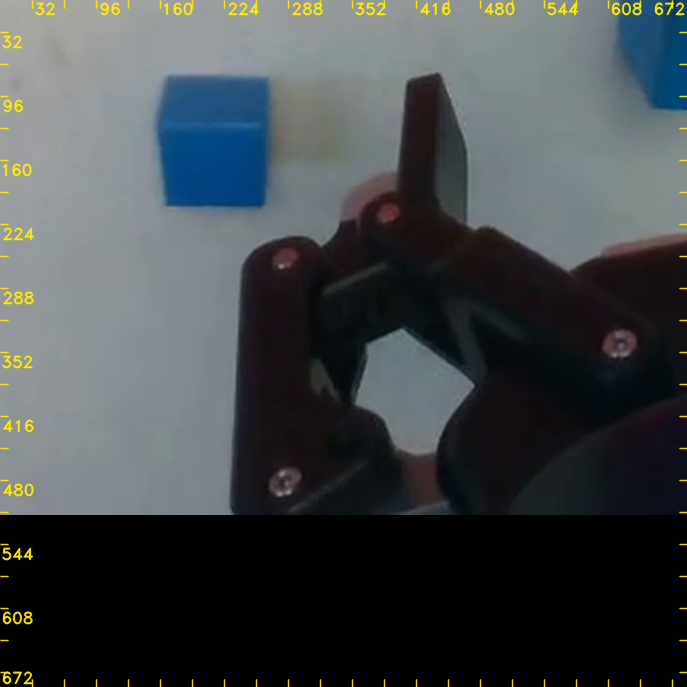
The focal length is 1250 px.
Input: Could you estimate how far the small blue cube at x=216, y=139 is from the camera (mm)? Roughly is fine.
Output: 353 millimetres
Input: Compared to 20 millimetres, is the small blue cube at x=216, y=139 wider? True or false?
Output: true
